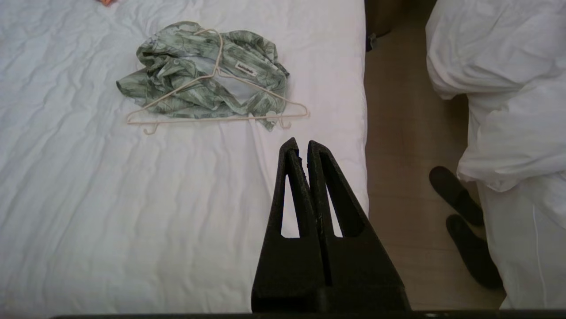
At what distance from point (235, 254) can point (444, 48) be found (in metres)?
1.008

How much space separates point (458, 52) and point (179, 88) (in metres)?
0.928

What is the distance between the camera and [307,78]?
0.693 meters

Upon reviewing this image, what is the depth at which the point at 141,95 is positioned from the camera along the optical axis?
25.76 inches

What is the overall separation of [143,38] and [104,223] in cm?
50.7

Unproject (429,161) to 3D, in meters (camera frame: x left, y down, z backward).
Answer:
(-0.645, 0.004, -1.246)

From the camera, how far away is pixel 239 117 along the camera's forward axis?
636 mm

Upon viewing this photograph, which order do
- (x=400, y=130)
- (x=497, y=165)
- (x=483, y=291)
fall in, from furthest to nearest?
(x=400, y=130) > (x=483, y=291) > (x=497, y=165)

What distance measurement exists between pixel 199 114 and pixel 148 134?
11.8 centimetres

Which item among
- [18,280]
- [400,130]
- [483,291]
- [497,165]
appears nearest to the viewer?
[18,280]

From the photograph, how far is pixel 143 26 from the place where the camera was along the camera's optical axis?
2.576 feet

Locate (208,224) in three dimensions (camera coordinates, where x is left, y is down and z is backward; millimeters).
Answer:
(142, 120, -534)

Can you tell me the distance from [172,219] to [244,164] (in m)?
0.175

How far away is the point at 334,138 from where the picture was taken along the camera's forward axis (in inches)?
24.43

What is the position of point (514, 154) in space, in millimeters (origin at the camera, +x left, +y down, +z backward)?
(-533, -13, -645)

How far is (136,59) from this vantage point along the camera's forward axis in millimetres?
723

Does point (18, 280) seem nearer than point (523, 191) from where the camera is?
Yes

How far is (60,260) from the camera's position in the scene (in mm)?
504

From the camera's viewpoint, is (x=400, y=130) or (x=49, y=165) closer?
(x=49, y=165)

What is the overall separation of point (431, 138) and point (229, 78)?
3.419 feet

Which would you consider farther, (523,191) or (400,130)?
(400,130)

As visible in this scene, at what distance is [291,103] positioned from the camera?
65.6cm

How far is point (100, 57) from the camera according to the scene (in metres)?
0.724
